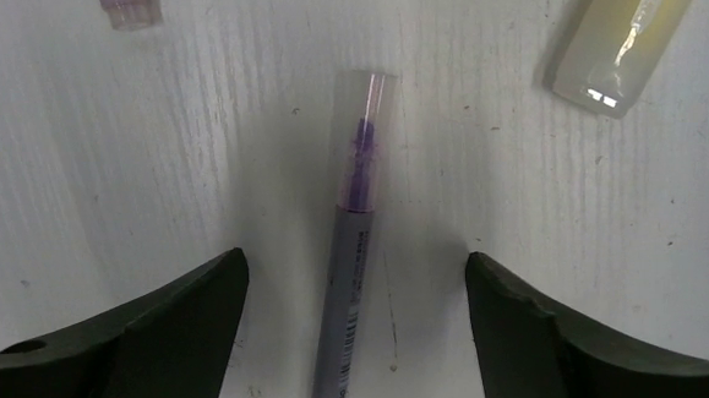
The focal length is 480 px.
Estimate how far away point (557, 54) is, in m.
0.135
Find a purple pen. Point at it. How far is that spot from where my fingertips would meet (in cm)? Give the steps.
Where the fingertips would meet: at (354, 261), depth ~ 14.9 cm
Purple pen: at (356, 194), depth ~ 13.8 cm
Forward = object depth - fingertip depth = 13.8 - 14.9 = -1.1 cm
Right of the fingertips ~ 0.1 cm
Down from the fingertips ~ -2.1 cm
Distance = sqrt(forward**2 + right**2 + down**2) = sqrt((-1.1)**2 + 0.1**2 + (-2.1)**2) = 2.4 cm
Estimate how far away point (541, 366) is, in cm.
8.4
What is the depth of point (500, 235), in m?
0.149
